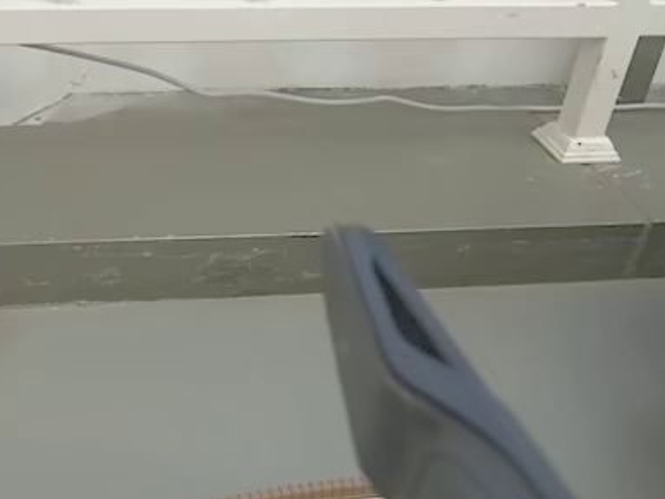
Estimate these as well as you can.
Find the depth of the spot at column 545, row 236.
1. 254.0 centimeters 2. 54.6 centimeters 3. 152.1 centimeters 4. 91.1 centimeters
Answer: 4
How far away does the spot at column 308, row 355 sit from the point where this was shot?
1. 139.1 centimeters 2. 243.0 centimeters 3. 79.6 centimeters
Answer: 3
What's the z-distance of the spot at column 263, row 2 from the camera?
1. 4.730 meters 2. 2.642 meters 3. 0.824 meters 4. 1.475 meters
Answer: 3
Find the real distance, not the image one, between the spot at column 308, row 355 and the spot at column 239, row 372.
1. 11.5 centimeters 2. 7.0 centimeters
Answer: 2
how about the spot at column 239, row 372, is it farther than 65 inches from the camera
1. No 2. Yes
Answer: 1
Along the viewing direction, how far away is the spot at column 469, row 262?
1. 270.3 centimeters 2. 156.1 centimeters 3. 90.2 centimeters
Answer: 3
